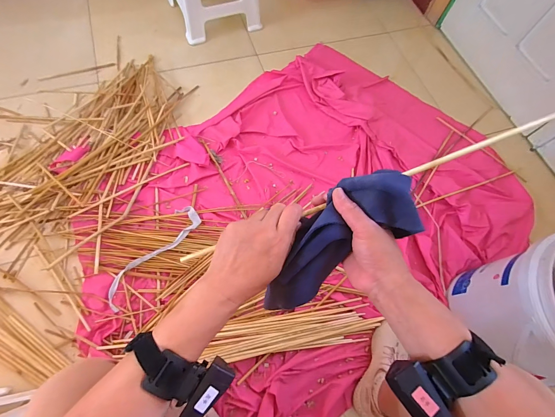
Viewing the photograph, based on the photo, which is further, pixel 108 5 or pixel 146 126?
pixel 108 5

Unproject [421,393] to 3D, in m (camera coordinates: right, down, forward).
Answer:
(0.133, 0.172, 0.261)

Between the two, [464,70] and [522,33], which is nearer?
[522,33]

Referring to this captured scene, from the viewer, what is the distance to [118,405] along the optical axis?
24.4 centimetres

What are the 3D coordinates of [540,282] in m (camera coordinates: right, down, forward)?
(0.469, 0.132, 0.501)

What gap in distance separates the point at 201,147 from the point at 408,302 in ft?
2.55

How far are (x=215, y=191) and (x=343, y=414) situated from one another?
26.47 inches

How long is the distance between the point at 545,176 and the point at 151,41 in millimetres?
1464

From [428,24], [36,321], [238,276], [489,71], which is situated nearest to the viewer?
[238,276]

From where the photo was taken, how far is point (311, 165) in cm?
92.6

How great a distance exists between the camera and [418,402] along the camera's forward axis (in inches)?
10.18

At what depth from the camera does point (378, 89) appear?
1075 mm

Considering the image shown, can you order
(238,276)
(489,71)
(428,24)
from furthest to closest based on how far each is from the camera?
(428,24), (489,71), (238,276)

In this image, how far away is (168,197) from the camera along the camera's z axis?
0.84 meters

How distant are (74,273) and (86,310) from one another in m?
0.11

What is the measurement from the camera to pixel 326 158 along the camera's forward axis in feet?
3.06

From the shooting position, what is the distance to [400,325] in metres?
0.29

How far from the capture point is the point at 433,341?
0.28 m

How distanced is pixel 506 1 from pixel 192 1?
1.09m

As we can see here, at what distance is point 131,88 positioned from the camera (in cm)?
98.1

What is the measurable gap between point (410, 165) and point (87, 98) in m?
1.11

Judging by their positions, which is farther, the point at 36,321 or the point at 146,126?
the point at 146,126

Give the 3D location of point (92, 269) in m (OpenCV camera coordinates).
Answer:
(-0.496, 0.164, 0.754)
